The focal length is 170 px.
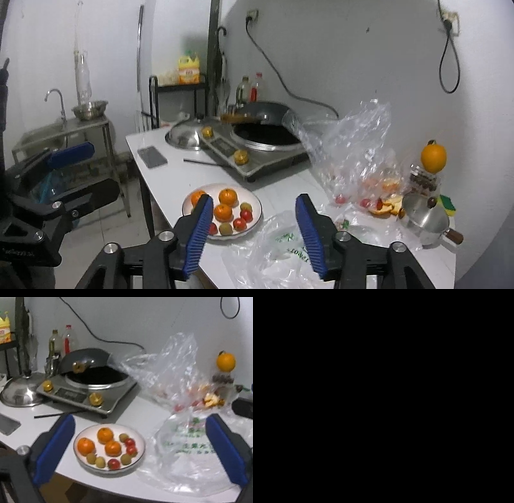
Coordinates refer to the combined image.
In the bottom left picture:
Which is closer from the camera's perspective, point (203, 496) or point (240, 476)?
point (240, 476)

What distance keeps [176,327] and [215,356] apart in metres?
0.260

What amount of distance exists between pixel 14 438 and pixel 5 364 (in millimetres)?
939

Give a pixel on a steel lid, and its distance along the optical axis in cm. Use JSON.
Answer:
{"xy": [20, 387], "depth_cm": 64.8}

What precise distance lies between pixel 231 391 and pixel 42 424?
0.708m

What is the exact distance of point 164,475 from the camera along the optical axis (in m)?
0.361

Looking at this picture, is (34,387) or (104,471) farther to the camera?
(34,387)

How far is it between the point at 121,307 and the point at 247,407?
847mm

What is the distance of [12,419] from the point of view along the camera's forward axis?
1.637 ft

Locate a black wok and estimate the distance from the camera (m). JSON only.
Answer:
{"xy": [94, 381], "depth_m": 0.624}

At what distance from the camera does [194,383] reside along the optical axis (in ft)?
1.986

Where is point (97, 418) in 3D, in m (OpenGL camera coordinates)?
(-0.100, -0.064, -0.577)

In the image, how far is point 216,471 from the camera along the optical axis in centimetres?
35.1

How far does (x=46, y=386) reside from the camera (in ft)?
1.887

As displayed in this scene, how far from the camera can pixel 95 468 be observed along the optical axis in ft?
1.127

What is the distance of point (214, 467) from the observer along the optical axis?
1.203 feet

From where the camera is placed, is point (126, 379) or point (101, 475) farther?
point (126, 379)

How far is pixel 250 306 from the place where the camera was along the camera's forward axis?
2.013 ft

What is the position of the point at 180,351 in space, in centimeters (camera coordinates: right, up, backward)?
(19.3, 16.8, -57.2)

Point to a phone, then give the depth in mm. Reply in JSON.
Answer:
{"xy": [1, 422], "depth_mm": 471}

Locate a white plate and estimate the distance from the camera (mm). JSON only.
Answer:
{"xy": [138, 455], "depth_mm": 402}
